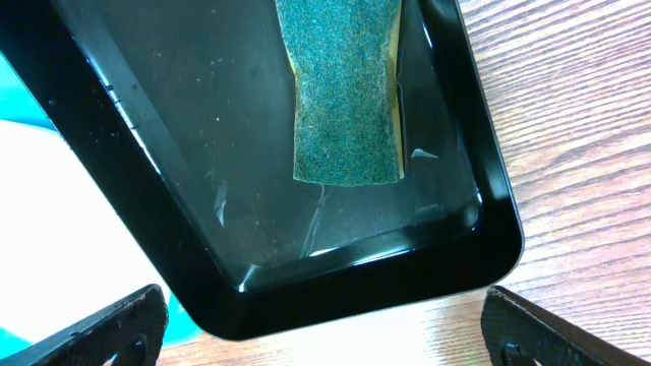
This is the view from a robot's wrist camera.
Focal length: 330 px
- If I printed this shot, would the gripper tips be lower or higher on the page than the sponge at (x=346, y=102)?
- lower
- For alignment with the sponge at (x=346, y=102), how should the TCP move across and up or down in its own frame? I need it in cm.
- right by 1.0 centimeters, up by 4.3 centimeters
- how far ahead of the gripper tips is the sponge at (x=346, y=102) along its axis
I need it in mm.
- 74 millimeters
